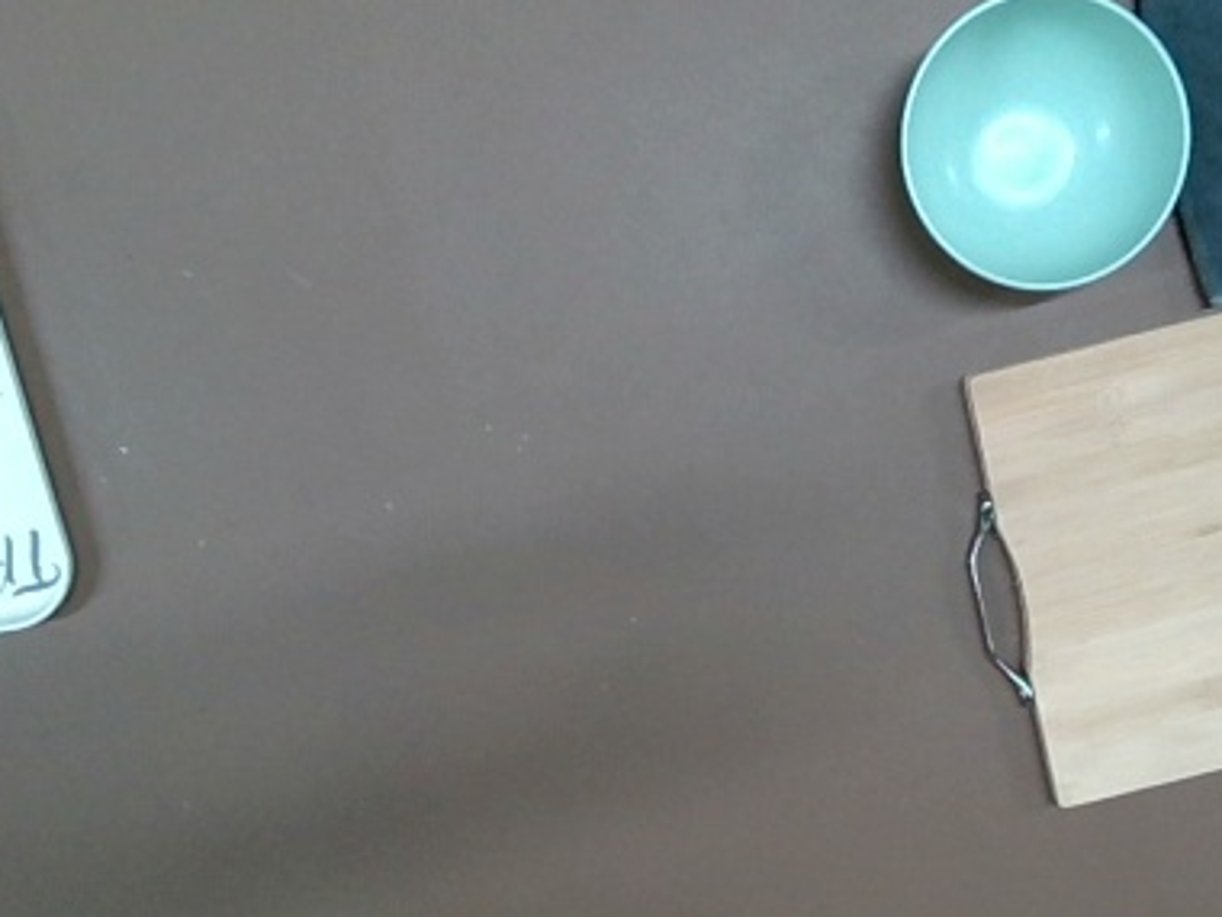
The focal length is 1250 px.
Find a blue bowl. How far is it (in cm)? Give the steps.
Position in the image: (1049, 107)
Edges: (902, 138), (1188, 138)
Apparent span = 1188 − 902 = 286 px
True span ≈ 13.2 cm
Distance = focal length × true span / apparent span = 1250 × 13.2 / 286 = 57.7 cm
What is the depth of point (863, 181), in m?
0.613
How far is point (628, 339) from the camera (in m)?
0.622
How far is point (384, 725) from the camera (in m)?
0.650
